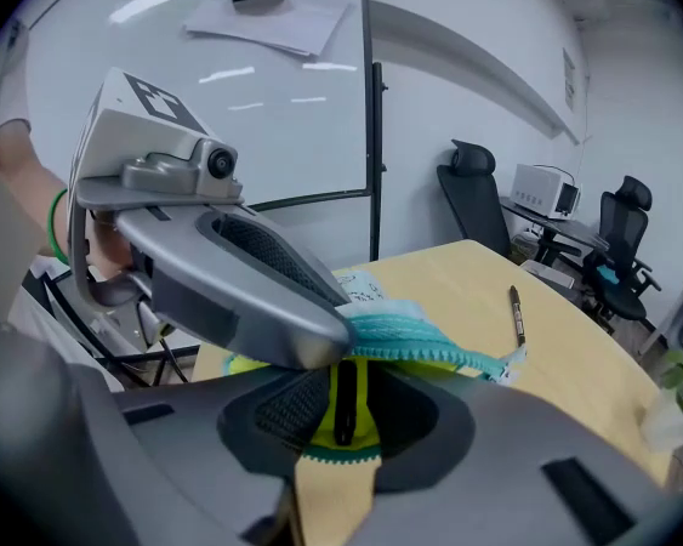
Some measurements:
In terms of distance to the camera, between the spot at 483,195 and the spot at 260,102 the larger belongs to the spot at 483,195.
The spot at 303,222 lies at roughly 29.3 inches from the camera.
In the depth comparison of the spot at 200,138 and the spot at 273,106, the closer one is the spot at 200,138.
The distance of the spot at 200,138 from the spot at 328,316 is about 5.8 inches.
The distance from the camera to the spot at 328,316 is 3.1 inches.
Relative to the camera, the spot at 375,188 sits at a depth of 17.5 inches.
